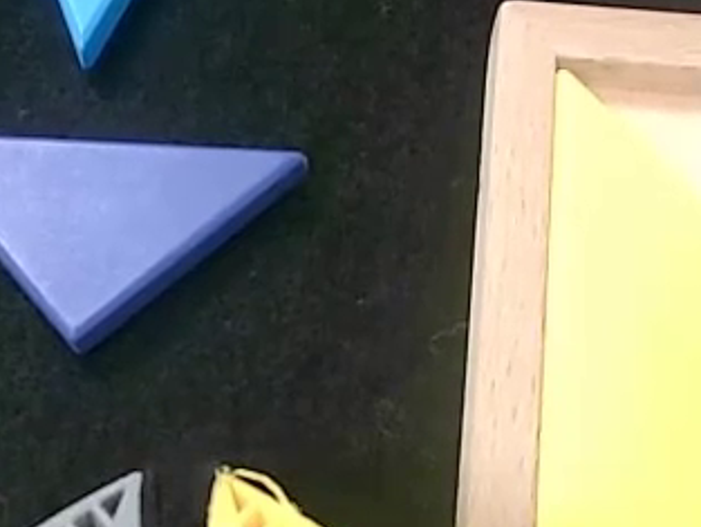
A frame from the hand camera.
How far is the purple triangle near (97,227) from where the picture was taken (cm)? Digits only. 15
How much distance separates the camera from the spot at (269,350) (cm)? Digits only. 16
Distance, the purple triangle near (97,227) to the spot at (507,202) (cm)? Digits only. 6
